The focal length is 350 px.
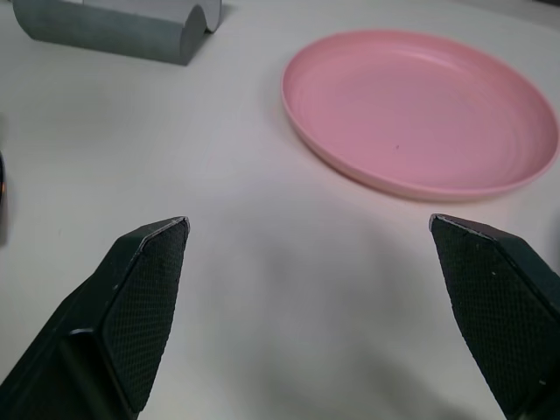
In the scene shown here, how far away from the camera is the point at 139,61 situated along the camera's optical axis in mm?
315

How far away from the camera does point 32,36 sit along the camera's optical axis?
1.027 ft

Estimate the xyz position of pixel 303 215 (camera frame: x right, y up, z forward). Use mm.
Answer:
(16, -4, 203)

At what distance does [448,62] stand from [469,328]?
305 millimetres

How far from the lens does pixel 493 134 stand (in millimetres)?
258

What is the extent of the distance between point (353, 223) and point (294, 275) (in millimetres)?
50

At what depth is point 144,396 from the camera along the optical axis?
69mm

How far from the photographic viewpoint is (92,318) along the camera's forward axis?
0.057 m

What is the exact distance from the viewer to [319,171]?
22.7cm

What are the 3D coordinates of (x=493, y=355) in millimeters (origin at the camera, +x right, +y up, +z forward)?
(46, -31, 72)

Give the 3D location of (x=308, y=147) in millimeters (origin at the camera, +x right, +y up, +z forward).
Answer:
(23, 43, 242)

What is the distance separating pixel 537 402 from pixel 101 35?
362 mm

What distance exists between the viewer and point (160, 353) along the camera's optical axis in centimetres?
7.7

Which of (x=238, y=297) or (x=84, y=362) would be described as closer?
(x=84, y=362)

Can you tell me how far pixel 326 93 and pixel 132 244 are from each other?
24.5 cm

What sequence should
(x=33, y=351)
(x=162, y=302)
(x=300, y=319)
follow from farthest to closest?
(x=300, y=319)
(x=162, y=302)
(x=33, y=351)

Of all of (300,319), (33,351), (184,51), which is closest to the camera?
(33,351)

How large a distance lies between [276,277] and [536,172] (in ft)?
0.567

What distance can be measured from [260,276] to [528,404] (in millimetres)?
122

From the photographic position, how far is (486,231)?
7.8cm

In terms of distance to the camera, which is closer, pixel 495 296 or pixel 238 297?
pixel 495 296

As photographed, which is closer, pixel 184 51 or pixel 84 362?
pixel 84 362

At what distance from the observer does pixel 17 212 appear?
0.200 meters
